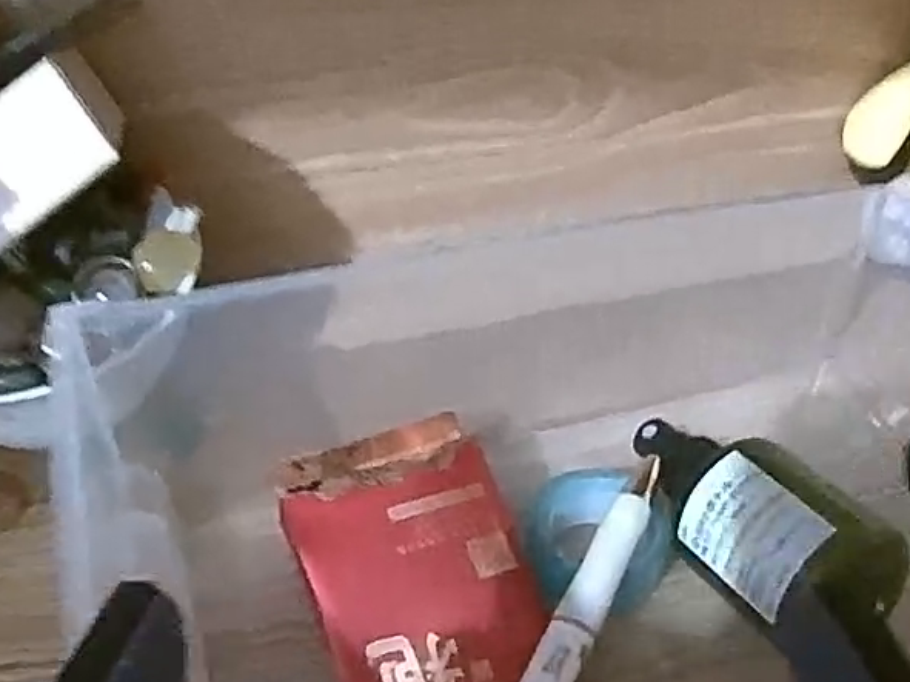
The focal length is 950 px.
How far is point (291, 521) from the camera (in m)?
0.230
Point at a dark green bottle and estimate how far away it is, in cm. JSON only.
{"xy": [759, 522], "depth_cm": 22.2}
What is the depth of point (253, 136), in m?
0.318
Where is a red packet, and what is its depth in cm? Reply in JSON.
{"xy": [399, 530], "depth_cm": 23.2}
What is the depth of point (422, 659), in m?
0.220
